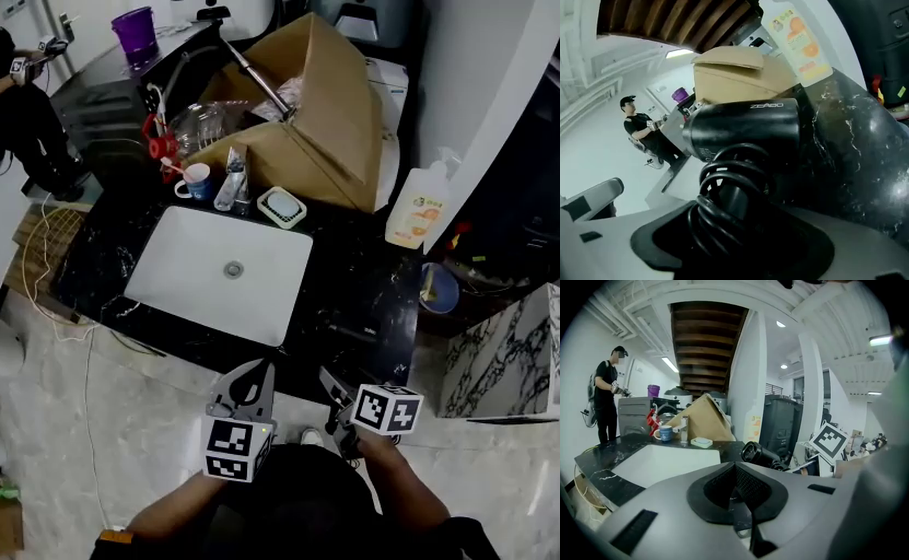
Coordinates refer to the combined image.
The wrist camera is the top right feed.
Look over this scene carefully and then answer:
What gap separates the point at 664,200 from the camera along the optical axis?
390mm

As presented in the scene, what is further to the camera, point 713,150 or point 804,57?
point 804,57

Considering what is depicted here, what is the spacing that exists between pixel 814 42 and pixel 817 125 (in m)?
0.225

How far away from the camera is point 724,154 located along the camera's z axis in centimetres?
10.2

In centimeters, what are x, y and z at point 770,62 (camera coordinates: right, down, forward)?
(17.7, -38.3, 52.9)

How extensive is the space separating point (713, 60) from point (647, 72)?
3.349 meters

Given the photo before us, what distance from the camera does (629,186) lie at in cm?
148.8

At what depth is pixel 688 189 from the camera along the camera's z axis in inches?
13.06

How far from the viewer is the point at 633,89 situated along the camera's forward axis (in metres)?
2.128

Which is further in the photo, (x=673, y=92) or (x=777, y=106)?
(x=673, y=92)

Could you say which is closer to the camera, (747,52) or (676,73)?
(747,52)

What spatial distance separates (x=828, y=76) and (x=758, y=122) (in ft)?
1.051

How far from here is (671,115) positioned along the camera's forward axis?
0.957 meters

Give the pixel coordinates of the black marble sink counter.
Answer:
(858,163)

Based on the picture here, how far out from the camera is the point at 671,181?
533 mm

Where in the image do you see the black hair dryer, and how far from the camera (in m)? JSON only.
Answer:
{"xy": [743, 130], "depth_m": 0.102}

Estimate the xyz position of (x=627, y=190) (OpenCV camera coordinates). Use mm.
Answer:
(-1725, 821, 1446)

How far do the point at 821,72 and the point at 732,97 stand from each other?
341 millimetres

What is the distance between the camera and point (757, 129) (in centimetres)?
10.0
